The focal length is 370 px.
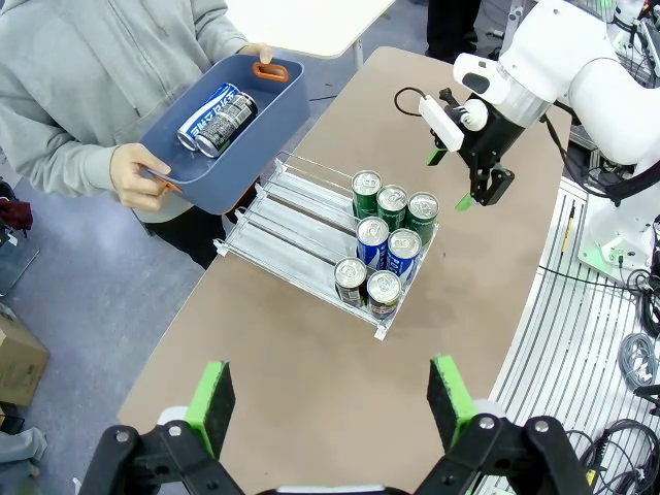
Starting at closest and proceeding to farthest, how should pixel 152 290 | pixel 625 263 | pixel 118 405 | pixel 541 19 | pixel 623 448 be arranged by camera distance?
1. pixel 541 19
2. pixel 623 448
3. pixel 625 263
4. pixel 118 405
5. pixel 152 290

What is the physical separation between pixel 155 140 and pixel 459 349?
63.6 cm

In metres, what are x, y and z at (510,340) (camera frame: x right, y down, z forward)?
(0.328, 0.166, 0.614)

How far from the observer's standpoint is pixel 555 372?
0.69 metres

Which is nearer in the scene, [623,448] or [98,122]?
[98,122]

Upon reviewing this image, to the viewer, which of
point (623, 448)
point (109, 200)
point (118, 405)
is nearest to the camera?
point (623, 448)

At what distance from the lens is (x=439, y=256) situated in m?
0.70

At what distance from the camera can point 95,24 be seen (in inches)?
16.48

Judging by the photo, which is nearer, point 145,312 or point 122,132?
point 122,132

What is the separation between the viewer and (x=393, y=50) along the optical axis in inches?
38.77

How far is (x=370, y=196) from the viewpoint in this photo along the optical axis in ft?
2.01

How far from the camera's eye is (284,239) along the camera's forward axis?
74.1cm

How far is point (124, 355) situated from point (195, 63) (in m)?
1.50

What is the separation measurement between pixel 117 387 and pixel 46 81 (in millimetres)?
1553

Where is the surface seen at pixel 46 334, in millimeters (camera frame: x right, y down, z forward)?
(-1649, 487, 1658)

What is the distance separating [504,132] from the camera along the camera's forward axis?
0.41 meters

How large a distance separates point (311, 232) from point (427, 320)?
0.28 m

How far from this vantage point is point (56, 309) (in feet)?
5.65

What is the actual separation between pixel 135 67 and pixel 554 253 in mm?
990

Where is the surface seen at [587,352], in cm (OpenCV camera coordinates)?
(59.3, 23.7, 69.8)

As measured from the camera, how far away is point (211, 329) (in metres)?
0.68

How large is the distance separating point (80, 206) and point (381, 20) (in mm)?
2567
